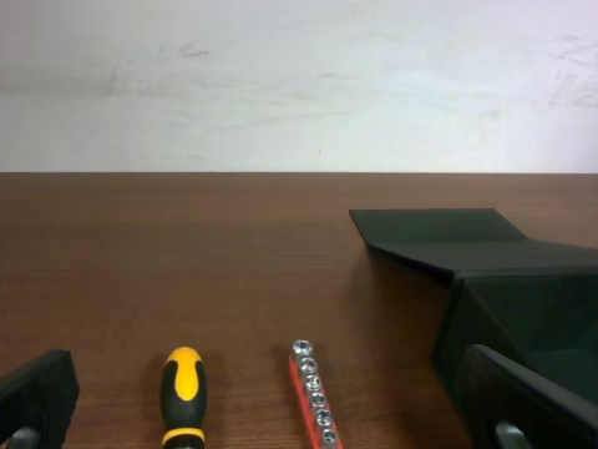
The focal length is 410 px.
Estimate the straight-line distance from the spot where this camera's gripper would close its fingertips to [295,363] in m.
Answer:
0.206

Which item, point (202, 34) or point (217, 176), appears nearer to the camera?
point (202, 34)

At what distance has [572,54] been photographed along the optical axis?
61.0 centimetres

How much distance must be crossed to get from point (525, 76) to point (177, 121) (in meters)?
0.511

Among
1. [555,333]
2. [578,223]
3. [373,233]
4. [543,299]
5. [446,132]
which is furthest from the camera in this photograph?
[446,132]

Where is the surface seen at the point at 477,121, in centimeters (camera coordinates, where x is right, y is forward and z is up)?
(27.4, 64.0, 15.8)

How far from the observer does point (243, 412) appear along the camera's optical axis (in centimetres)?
27.0

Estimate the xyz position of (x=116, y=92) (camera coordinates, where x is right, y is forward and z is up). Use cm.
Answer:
(-24.5, 52.6, 17.7)

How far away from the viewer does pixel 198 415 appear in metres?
0.239

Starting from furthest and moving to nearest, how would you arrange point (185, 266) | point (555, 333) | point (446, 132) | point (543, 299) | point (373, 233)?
point (446, 132), point (373, 233), point (185, 266), point (555, 333), point (543, 299)

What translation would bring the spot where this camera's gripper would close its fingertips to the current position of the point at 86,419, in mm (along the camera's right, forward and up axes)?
(-131, 157, -93)

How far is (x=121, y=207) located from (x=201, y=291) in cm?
19.8

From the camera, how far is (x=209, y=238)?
0.450 meters

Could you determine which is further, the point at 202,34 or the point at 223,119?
the point at 223,119

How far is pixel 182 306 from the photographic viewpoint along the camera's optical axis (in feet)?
1.159

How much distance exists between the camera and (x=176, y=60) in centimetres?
52.1

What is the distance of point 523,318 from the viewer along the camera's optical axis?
31.3 centimetres

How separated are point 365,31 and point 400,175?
0.725ft

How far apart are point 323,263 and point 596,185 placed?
0.534 metres

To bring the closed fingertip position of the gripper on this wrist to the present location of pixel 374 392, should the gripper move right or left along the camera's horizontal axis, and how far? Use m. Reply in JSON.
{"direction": "right", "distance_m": 0.062}

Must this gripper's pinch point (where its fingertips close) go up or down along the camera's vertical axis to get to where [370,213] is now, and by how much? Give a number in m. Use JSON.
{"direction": "up", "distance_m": 0.048}

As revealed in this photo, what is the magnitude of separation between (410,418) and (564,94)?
0.588 m

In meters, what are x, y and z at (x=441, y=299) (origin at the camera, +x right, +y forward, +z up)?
(0.135, 0.394, -0.072)

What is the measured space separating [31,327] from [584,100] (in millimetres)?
789

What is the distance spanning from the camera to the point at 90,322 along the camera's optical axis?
325mm

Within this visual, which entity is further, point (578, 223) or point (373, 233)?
point (578, 223)

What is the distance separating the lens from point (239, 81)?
1.802ft
